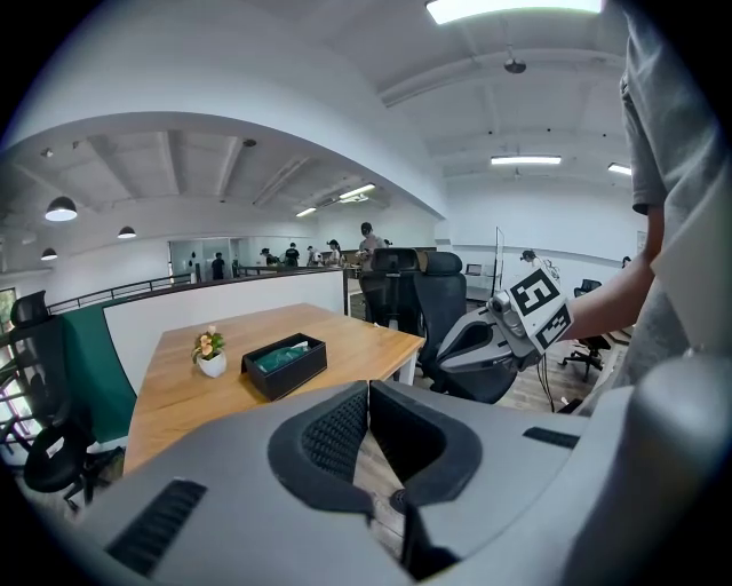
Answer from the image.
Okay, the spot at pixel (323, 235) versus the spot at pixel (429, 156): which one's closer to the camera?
The spot at pixel (429, 156)
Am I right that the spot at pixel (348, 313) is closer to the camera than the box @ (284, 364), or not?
No
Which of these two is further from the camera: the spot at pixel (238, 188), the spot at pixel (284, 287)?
The spot at pixel (238, 188)
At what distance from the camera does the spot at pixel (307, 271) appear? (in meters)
Approx. 1.36 m
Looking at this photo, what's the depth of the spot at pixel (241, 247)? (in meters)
Approx. 4.78 m
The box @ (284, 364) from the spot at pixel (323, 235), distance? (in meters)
Approx. 6.05 m
